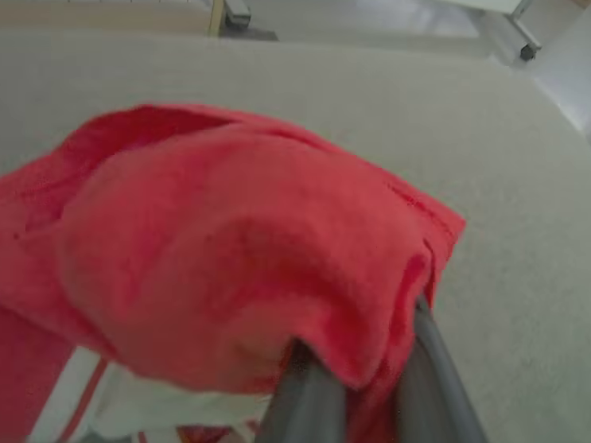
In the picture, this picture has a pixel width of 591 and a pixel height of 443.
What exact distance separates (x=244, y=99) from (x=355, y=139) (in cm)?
8.8

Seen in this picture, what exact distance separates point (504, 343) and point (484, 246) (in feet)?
0.248

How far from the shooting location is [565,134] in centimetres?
46.6

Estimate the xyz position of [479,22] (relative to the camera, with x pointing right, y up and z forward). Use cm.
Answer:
(72.5, 79.6, 144.1)

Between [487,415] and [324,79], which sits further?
[324,79]

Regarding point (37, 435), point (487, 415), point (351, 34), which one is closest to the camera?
point (37, 435)

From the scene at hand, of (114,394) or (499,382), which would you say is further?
(499,382)

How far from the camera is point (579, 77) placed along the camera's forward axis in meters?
1.549

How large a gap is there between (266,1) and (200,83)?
2.867ft

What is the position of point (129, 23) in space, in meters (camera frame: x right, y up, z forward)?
(-0.311, 0.376, 0.779)

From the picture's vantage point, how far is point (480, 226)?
0.983 ft

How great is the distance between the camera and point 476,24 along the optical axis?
1424 mm

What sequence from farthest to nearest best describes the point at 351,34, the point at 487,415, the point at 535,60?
the point at 535,60, the point at 351,34, the point at 487,415

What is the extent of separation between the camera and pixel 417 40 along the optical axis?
1.214 metres

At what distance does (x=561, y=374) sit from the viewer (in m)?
0.254

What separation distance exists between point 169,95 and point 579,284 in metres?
0.365

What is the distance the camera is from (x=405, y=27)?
1.224 meters

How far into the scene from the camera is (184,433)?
0.169 m

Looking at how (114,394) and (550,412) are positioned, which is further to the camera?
(550,412)

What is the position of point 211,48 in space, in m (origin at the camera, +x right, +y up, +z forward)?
(-0.065, 0.138, 0.322)

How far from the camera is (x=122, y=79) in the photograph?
0.883 feet

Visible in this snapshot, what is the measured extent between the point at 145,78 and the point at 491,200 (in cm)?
28.6

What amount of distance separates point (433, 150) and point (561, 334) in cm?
18.4
